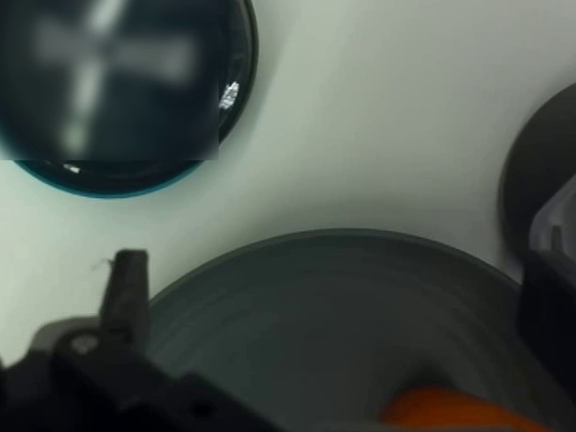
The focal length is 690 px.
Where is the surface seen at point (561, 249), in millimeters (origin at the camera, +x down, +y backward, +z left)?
(12, -267, -98)

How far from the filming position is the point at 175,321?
30.7cm

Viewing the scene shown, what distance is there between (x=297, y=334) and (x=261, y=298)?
0.026 metres

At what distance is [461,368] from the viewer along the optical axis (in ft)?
1.124

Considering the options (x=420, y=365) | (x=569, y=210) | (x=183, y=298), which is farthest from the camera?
(x=420, y=365)

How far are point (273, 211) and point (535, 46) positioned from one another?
14.2cm

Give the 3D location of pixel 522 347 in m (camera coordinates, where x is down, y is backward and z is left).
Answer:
(0.059, -0.334, -0.105)

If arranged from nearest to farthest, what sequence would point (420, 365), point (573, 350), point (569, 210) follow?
point (573, 350) → point (569, 210) → point (420, 365)

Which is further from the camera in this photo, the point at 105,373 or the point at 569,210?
the point at 569,210

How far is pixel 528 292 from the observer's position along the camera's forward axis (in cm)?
16.6

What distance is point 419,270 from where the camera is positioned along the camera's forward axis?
0.318 m

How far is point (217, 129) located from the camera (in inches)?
11.34

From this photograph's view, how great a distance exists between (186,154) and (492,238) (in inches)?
6.02

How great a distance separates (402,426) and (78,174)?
17.7 centimetres

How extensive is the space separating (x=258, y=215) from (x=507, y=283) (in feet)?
0.359

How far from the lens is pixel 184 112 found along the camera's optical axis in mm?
283

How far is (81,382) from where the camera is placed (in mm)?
104

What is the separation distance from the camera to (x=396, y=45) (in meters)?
0.321

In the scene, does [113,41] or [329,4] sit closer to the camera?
[113,41]

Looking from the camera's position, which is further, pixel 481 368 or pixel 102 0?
pixel 481 368

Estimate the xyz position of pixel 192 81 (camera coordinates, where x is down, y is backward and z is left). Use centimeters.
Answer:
(-5.5, -28.0, 3.9)

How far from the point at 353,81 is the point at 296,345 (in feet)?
0.411

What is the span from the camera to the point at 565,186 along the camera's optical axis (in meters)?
0.273
